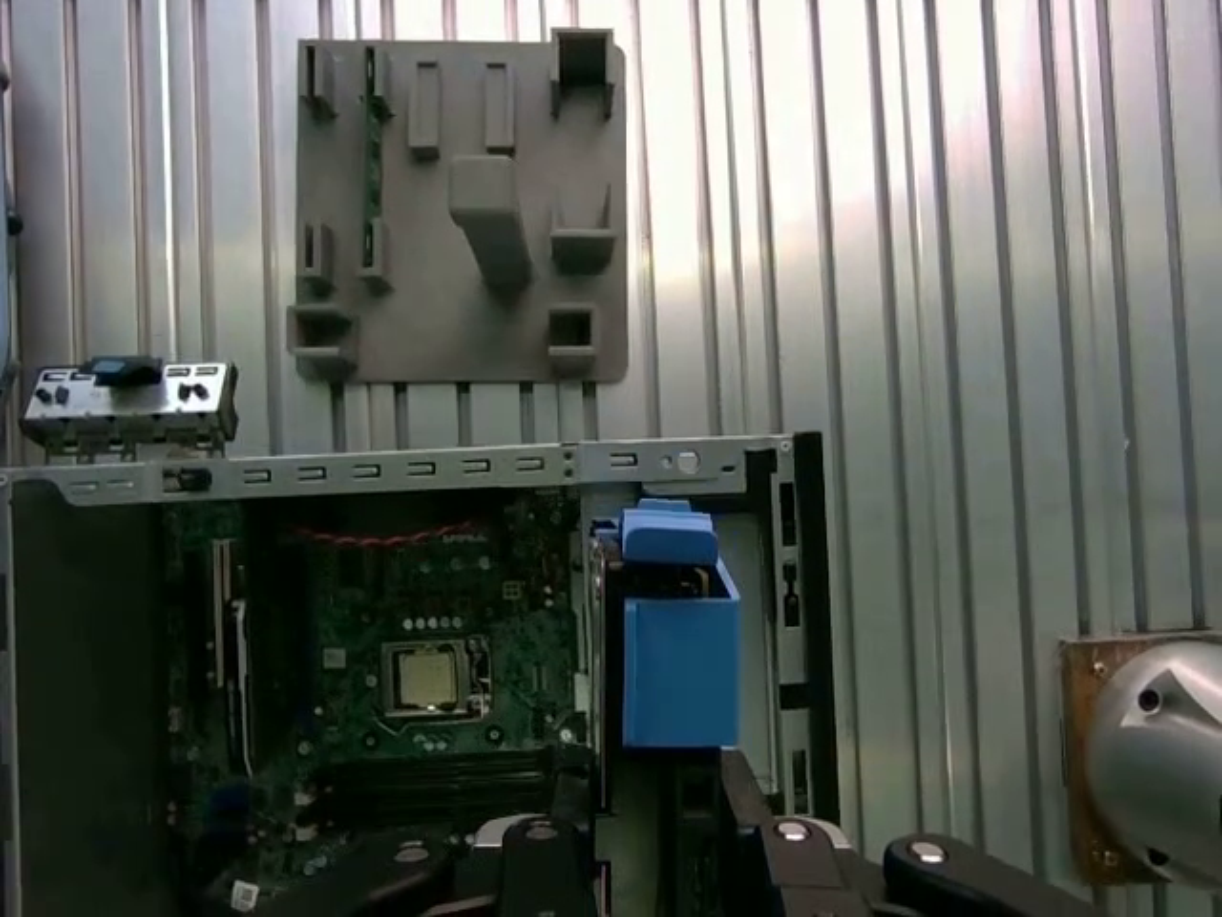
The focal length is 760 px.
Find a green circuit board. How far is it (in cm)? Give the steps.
Pixel: (350, 654)
Edge pixels: (171, 703), (574, 686)
Size in pixels = √((574 − 171)² + (703 − 686)²) = 403 px
Real size ≈ 24.1 cm
Distance = focal length × real size / size in pixels = 760 × 24.1 / 403 = 45.4 cm
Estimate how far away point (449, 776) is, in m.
0.451
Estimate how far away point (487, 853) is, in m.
0.108
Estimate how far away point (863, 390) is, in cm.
49.0
